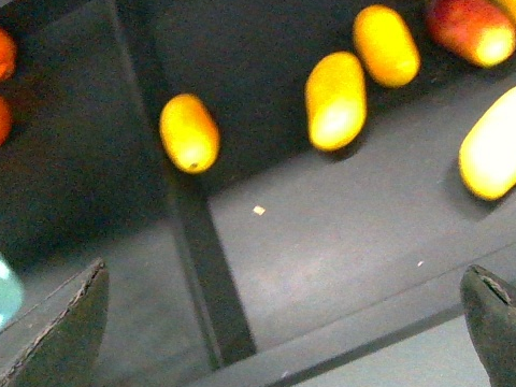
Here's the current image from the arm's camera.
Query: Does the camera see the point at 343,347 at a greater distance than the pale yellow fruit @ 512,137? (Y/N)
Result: N
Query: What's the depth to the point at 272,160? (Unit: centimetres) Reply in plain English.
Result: The distance between the lens and the point at 272,160 is 51.1 centimetres.
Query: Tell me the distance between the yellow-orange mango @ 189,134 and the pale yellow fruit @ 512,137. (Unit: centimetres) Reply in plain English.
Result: distance from the yellow-orange mango @ 189,134 to the pale yellow fruit @ 512,137 is roughly 33.6 centimetres
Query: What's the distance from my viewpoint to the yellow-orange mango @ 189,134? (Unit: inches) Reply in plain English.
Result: The camera is separated from the yellow-orange mango @ 189,134 by 20.1 inches.
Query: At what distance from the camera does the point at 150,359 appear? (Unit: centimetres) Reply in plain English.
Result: The point at 150,359 is at a depth of 45.0 centimetres.
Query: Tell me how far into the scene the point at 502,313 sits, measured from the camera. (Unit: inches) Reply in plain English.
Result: The estimated depth of the point at 502,313 from the camera is 3.4 inches.
